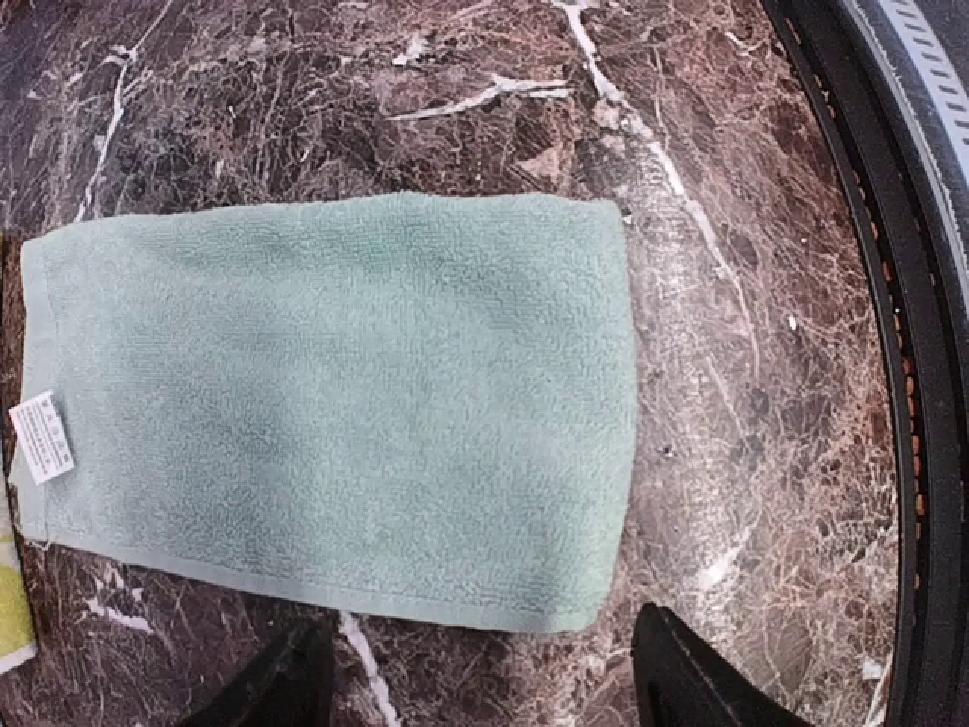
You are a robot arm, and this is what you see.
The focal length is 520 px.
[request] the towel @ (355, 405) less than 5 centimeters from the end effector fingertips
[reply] nope
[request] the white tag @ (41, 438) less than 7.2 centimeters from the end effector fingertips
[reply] nope
